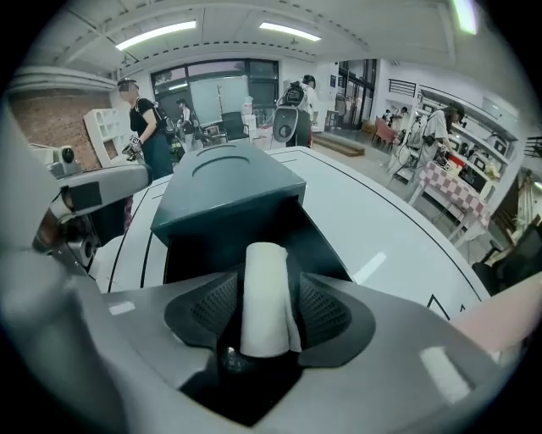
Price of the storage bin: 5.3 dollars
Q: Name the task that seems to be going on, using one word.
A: Grasping
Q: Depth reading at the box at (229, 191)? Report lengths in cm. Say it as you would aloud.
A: twelve centimetres
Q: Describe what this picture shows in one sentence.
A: A gripper holds a white roll-shaped object next to a dark box on a white table, with several people in a bright room behind.
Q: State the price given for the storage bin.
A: The storage bin costs 5.3 dollars.
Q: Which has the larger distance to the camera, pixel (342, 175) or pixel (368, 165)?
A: pixel (368, 165)
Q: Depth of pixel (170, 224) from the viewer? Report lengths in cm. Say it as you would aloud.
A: nine centimetres
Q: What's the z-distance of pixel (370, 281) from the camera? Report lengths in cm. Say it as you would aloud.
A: eleven centimetres
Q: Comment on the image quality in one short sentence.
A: The view is brightly lit but has strong fisheye distortion and dark corners.
